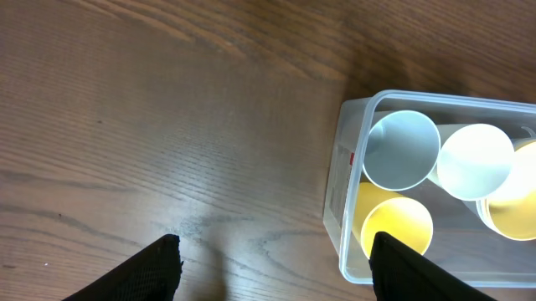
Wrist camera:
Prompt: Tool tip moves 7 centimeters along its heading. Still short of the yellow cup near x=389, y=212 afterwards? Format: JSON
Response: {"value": true}

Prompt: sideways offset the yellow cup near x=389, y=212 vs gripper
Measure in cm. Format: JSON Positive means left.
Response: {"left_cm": -12.1}

